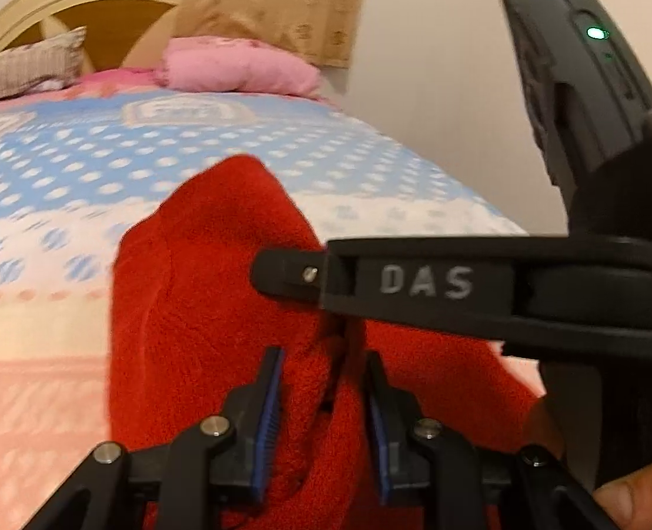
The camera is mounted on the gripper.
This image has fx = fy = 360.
Input: What's the range from the camera to the point at 249,412 (m)?
Output: 0.081 metres, roughly.
Input: Find the difference in distance from the camera, the point at 443,188 versus the point at 444,441. Answer in m.
Output: About 0.562 metres.
Input: Of the point at 355,67 and the point at 481,10, which one is farther from the camera?
Output: The point at 355,67 sits farther back.
Input: Check whether the distance from the camera to the point at 221,53 exceeds 2 metres.
Output: no
Input: Along the viewing direction, how far away is the point at 54,426 (m)?
Output: Depth: 0.149 metres.
